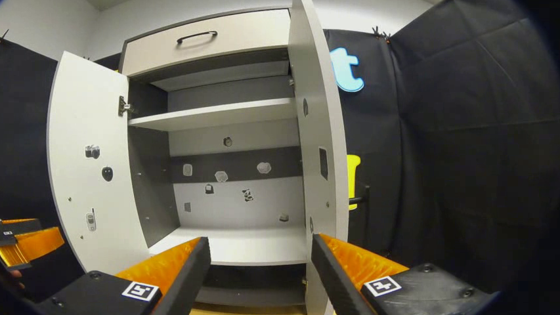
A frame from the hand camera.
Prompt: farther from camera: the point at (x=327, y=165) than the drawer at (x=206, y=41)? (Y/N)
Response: N

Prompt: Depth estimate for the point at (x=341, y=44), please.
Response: Around 91.8 cm

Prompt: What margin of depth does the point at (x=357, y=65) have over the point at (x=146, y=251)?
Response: Around 45.5 cm

